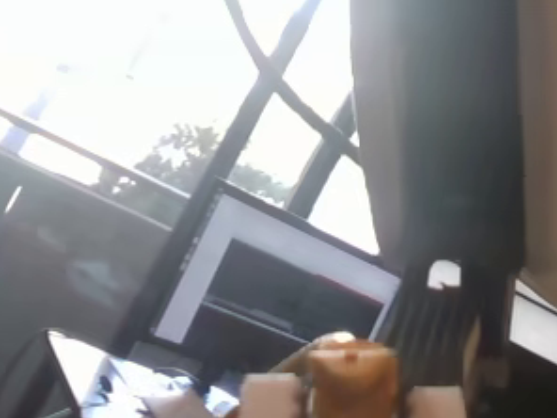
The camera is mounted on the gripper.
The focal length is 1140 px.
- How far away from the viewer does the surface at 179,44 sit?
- Roughly 102.5 in.
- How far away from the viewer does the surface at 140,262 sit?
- Roughly 105.0 in.
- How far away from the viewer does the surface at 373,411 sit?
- Roughly 5.0 in.
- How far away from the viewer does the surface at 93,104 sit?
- Roughly 101.4 in.
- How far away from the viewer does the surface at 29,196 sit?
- Roughly 101.2 in.
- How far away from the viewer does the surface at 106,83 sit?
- Roughly 101.3 in.
